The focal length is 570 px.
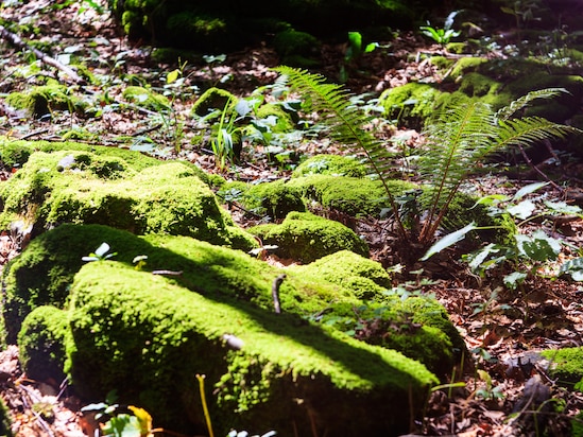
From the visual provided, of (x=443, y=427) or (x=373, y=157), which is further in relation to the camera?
(x=373, y=157)

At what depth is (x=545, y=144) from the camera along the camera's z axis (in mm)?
5869

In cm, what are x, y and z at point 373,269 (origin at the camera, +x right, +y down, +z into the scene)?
(46, 29, 324)

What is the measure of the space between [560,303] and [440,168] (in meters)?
1.09

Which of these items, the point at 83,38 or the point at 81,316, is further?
the point at 83,38

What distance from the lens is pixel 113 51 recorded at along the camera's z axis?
8593mm

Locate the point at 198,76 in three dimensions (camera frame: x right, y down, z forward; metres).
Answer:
(-1.28, -1.94, 7.85)

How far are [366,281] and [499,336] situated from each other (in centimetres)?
77

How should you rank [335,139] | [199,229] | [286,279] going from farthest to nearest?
[335,139] > [199,229] > [286,279]

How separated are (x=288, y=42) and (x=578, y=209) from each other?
6009mm

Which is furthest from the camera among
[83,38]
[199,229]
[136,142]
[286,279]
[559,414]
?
[83,38]

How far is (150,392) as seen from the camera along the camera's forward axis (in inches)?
85.8

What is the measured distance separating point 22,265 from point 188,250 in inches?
30.9

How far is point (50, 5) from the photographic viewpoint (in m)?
9.78

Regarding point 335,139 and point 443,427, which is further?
point 335,139

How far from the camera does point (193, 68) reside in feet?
26.5

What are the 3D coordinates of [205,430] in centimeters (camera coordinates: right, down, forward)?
(-32, 78, 211)

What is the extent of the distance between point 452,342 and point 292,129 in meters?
4.01

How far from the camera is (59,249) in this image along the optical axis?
2.78 metres

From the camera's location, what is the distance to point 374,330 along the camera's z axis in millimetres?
2458

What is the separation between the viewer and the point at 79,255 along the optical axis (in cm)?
275

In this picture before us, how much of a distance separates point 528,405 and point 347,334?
74 centimetres

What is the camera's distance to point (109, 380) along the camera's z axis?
87.8 inches
